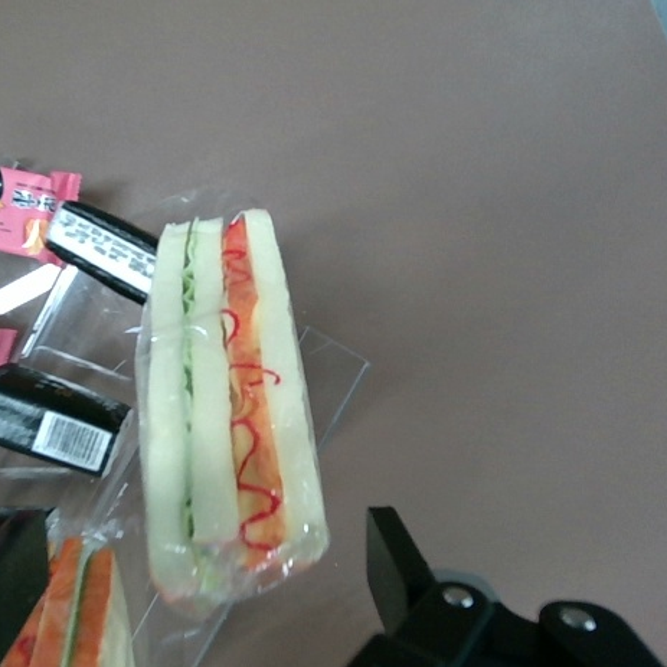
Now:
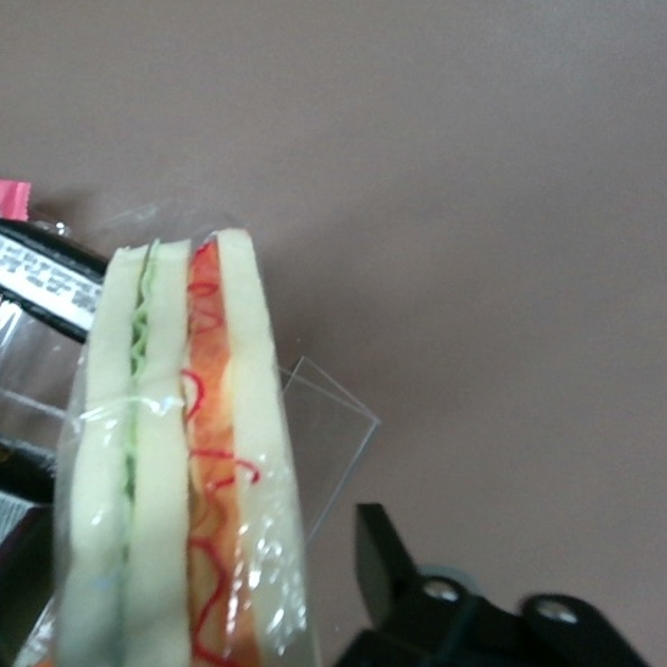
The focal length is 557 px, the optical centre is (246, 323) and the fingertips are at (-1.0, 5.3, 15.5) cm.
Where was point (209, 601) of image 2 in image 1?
[247, 455]
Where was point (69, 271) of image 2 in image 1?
[126, 242]
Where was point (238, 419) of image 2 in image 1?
[264, 343]
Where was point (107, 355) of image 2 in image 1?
[165, 299]
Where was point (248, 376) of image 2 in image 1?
[271, 314]
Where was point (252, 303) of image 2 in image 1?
[273, 263]
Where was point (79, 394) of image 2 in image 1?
[147, 325]
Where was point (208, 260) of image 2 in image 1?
[237, 232]
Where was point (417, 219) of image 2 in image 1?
[409, 206]
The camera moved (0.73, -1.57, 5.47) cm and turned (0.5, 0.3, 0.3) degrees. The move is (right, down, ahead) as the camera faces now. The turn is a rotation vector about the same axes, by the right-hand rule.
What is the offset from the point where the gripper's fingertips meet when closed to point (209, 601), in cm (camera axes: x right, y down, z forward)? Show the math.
In image 1: (247, 455)
Lens distortion: small
Corrected for the turn = (247, 455) rotated by (-0.5, -0.3, -0.3) degrees = (245, 460)
Shift in y = 460 - 601 = -141 px
Pixels from centre = 460 - 323 = 137 px
Depth = (focal length * move down - pixels from centre * move ahead) / shift = (557 * (-1.57) - 137 * 5.47) / (-141) = (-874.49 - 749.39) / (-141) = -1623.88 / (-141) = 11.5 cm
Right of the camera = (x - centre x) * depth / focal length = (209 - 246) * 11.5 / 557 = -0.8 cm
Down from the camera = (y - centre y) * depth / focal length = (601 - 323) * 11.5 / 557 = 5.7 cm
From the fingertips = (right, down, depth) - fingertips = (-0.8, 5.7, 11.5) - (-1.0, 5.3, 15.5) = (0.2, 0.4, -4.0) cm
Between the fingers? maybe
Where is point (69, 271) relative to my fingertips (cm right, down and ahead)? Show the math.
In image 1: (126, 242)
Lens distortion: small
Corrected for the turn = (126, 242) rotated by (-0.5, -0.3, -0.3) degrees = (123, 248)
Shift in x = 123 - 69 = 54 px
Pixels from centre = 123 - 246 = -123 px
Depth = (focal length * move right - pixels from centre * move ahead) / shift = (557 * 0.73 - (-123) * 5.47) / 54 = (406.61 - (-672.81)) / 54 = 1079.42 / 54 = 20.0 cm
Right of the camera = (x - centre x) * depth / focal length = (69 - 246) * 20.0 / 557 = -6.4 cm
Down from the camera = (y - centre y) * depth / focal length = (271 - 323) * 20.0 / 557 = -1.9 cm
From the fingertips = (right, down, depth) - fingertips = (-6.4, -1.9, 20.0) - (-1.0, 5.3, 15.5) = (-5.4, -7.2, 4.5) cm
Between the fingers? no
